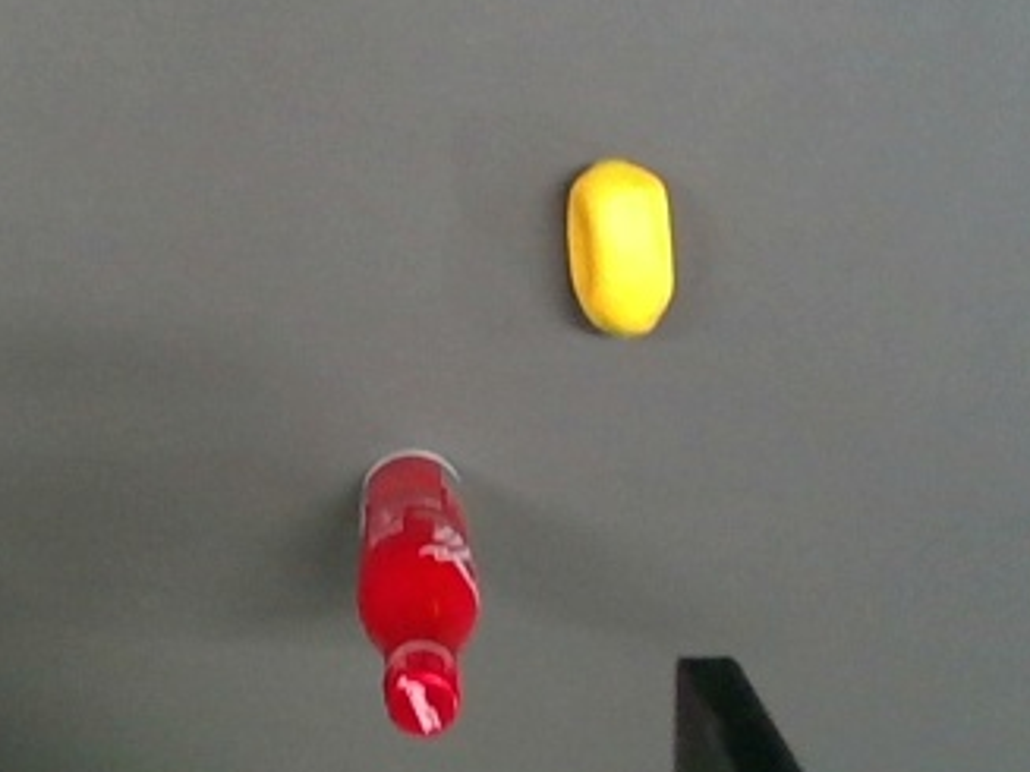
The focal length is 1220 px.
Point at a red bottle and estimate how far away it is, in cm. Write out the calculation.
Pixel: (417, 581)
Edge pixels: (360, 593), (477, 593)
Size in the image = 477 - 360 = 117 px
Physical size ≈ 4.8 cm
Distance from the camera = focal length × physical size / size in the image = 1220 × 4.8 / 117 = 50.1 cm
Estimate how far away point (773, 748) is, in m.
0.115
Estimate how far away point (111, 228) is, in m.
0.591
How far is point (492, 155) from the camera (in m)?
0.586
